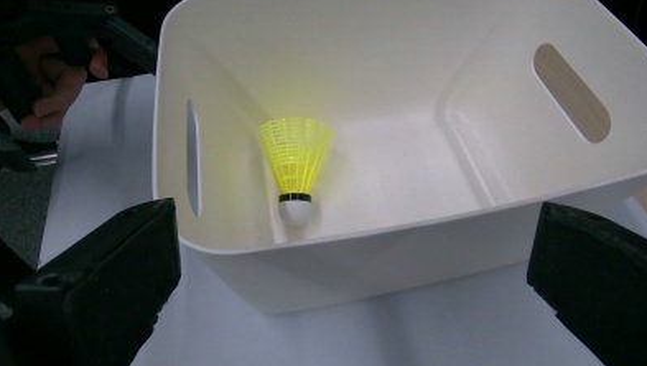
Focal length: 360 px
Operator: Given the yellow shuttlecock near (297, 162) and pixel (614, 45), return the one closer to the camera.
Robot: pixel (614, 45)
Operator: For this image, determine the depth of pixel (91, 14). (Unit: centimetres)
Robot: 22.3 centimetres
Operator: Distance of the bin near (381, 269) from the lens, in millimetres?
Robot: 194 millimetres
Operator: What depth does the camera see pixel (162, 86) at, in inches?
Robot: 7.2 inches
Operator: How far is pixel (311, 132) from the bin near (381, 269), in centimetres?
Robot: 13.6 centimetres
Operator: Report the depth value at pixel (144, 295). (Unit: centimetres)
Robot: 7.1 centimetres
